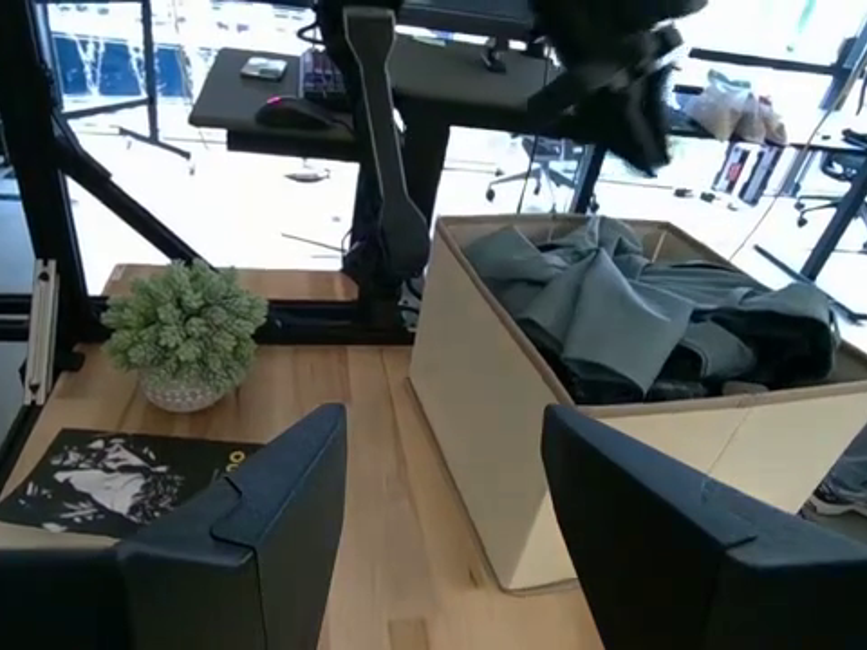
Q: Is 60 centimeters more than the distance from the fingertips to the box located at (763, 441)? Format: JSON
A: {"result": true}
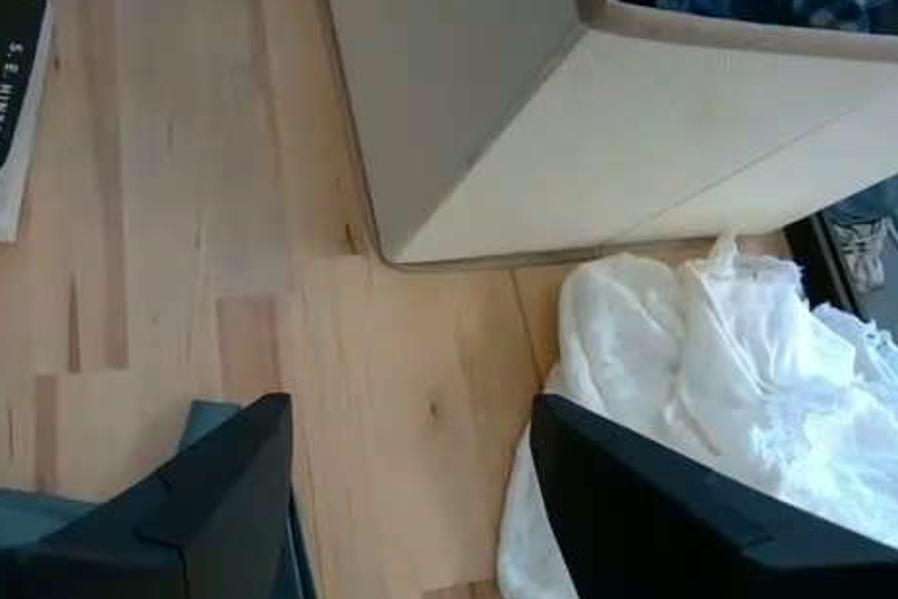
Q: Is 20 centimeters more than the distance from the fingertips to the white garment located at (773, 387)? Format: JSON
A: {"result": false}
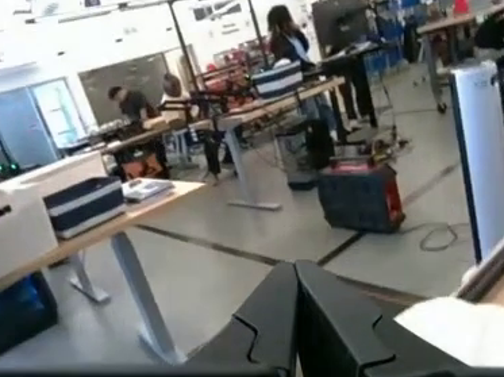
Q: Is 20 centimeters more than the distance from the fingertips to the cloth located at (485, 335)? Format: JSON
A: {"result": false}
